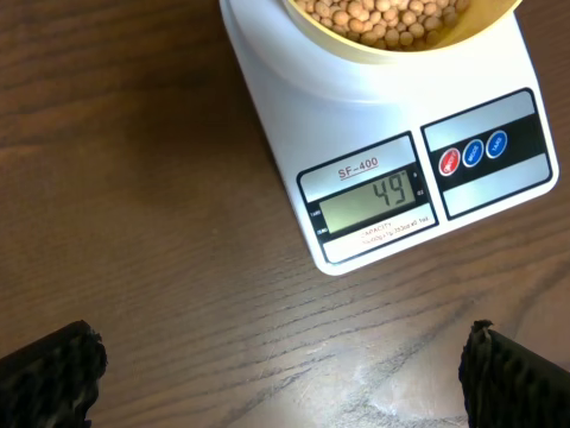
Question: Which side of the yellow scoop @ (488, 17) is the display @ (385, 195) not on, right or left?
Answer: right

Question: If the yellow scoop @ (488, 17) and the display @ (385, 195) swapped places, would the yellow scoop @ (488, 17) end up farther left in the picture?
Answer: yes

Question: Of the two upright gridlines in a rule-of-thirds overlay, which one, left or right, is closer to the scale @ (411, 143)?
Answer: right

